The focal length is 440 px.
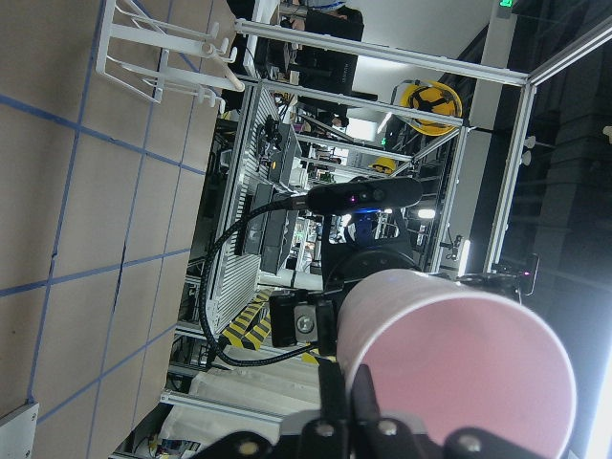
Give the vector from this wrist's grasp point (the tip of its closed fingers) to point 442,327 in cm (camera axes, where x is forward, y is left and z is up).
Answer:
(5.0, -5.1, 1.1)

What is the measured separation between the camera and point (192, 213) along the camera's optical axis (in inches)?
52.39

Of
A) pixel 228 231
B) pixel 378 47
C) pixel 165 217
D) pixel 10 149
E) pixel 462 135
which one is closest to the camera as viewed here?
pixel 228 231

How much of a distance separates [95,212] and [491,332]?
74.2 centimetres

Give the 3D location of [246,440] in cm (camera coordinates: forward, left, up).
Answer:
(10.6, 1.5, -5.1)

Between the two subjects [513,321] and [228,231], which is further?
[228,231]

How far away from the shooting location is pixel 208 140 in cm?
132.8

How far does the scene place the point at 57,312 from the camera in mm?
721

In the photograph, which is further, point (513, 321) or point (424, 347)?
point (424, 347)

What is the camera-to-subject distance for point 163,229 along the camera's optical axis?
1.121 meters

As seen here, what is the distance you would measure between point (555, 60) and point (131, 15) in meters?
0.980

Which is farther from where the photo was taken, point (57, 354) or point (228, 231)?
point (57, 354)

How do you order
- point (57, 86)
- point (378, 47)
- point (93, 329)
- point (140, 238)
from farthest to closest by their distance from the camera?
point (378, 47), point (140, 238), point (93, 329), point (57, 86)

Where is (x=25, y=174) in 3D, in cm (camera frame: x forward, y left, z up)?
(57.5, 37.1, 7.1)

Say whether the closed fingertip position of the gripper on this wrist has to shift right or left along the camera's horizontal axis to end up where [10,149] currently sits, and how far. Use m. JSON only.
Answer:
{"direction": "left", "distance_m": 0.379}

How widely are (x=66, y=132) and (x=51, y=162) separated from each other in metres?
0.052

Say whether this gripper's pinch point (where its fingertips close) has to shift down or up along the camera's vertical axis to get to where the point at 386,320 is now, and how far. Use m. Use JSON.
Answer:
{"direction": "up", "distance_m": 0.028}

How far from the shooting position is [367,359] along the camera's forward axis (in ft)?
0.703

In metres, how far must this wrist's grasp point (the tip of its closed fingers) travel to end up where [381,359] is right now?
0.060

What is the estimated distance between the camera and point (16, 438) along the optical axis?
2.185 ft

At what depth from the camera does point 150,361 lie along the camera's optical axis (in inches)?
48.80

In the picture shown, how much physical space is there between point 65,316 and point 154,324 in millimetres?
466

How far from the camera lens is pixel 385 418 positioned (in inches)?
4.59

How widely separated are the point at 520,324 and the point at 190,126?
109.9 cm

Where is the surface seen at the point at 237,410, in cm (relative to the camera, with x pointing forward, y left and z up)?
(147.7, 24.3, -60.8)

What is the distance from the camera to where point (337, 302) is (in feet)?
0.862

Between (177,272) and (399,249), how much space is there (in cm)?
109.2
